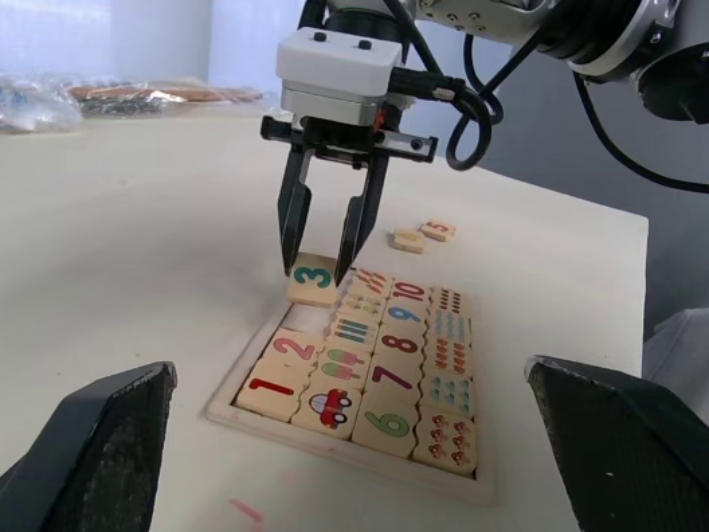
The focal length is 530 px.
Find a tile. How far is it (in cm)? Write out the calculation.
Pixel: (310, 278)
Opposite edges: (310, 303), (317, 256)
Span in pixels = sqrt((317 - 310)**2 + (303 - 256)**2) = 48 px
Physical span ~ 3.0 cm
Depth = focal length * physical span / span in pixels = 530 * 3.0 / 48 = 33.1 cm
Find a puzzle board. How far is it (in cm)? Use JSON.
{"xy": [361, 383], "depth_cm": 26.6}
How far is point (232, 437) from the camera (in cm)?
22.3
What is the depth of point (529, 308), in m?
0.389
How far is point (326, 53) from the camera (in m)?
0.207
